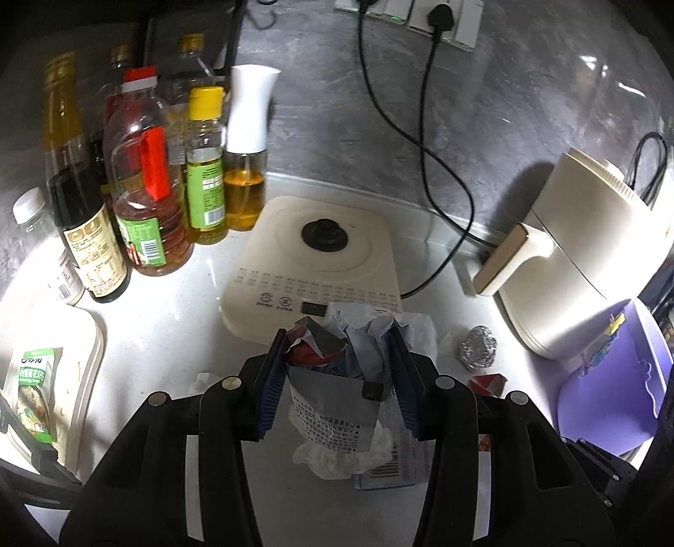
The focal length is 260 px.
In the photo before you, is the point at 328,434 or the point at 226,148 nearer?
the point at 328,434

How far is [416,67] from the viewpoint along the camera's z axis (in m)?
0.238

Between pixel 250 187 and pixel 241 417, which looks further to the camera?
pixel 250 187

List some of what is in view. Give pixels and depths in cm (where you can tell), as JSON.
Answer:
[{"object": "flat printed packet", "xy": [392, 467], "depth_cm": 14.5}, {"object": "tray", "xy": [63, 379]}, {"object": "cream induction cooker", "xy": [320, 253], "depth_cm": 28.8}, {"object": "white tissue", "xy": [333, 457], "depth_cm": 14.4}]

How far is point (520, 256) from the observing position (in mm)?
253

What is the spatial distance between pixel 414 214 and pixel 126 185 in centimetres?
37.5

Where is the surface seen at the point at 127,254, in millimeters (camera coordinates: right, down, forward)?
(-242, -18, 228)

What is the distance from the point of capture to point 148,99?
0.140 metres

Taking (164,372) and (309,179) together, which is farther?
(309,179)

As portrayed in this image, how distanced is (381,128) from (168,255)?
0.304 m

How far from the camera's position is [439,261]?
37.7cm

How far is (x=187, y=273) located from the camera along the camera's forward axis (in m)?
0.259

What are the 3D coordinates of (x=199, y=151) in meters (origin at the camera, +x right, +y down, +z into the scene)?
(-0.141, -0.123, 0.220)

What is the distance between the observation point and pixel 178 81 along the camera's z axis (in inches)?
7.36

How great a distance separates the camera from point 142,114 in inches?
5.56

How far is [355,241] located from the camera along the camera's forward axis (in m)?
0.316

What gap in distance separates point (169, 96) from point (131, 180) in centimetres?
10.6

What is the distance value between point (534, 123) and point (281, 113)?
1.237 feet
